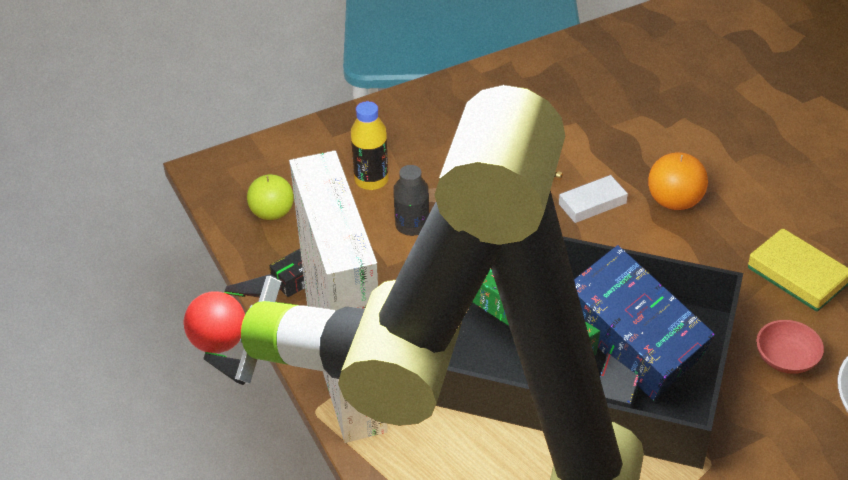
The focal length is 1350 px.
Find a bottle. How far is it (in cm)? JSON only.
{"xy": [369, 148], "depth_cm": 190.1}
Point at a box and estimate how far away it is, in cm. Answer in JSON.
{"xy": [593, 198], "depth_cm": 190.6}
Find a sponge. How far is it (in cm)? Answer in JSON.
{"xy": [799, 269], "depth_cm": 179.2}
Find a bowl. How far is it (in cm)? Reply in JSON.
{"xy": [789, 346], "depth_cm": 172.8}
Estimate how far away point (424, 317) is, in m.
1.18
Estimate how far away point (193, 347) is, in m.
2.58
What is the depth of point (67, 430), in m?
2.45
